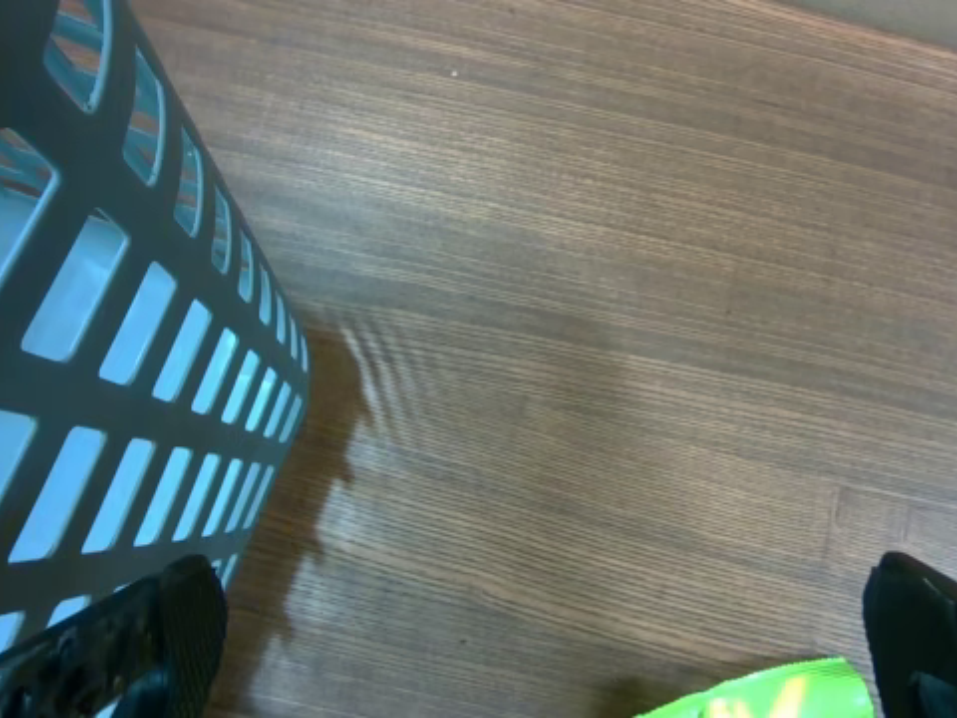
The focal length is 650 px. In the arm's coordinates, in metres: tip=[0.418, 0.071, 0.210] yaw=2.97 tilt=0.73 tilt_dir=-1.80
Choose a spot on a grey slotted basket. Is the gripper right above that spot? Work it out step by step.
Grey slotted basket: pixel (114, 417)
Where the gripper would land: (521, 556)
Offset right in the picture ≈ -0.095 m
Offset up in the picture ≈ 0.033 m
Picture right, in the arm's axes = (cos(yaw), sin(yaw)) = (cos(2.97), sin(2.97)) = (-0.985, 0.171)
Picture up, in the arm's axes = (-sin(yaw), cos(yaw)) = (-0.171, -0.985)
Move = offset right * picture right + offset up * picture up = -0.095 * (-0.985, 0.171) + 0.033 * (-0.171, -0.985) = (0.088, -0.049) m
Goal = tip + move = (0.418, 0.071) + (0.088, -0.049) = (0.506, 0.022) m
Distance to move = sqrt(0.088^2 + (-0.049)^2) = 0.101 m
Lined up (within 0.02 m)? 0.101 >= 0.02, so no
